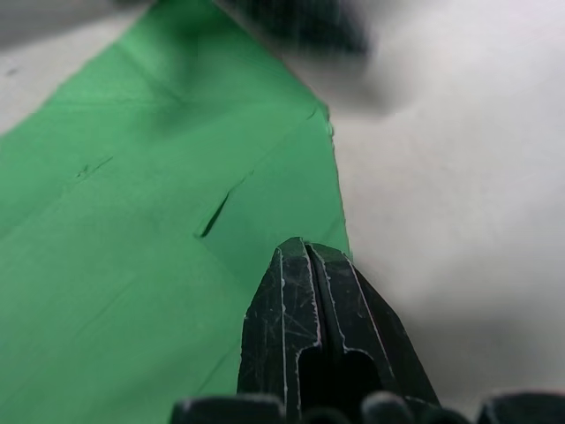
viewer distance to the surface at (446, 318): 0.10 meters.
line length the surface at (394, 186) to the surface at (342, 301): 0.06 meters.
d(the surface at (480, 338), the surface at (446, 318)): 0.01 meters.
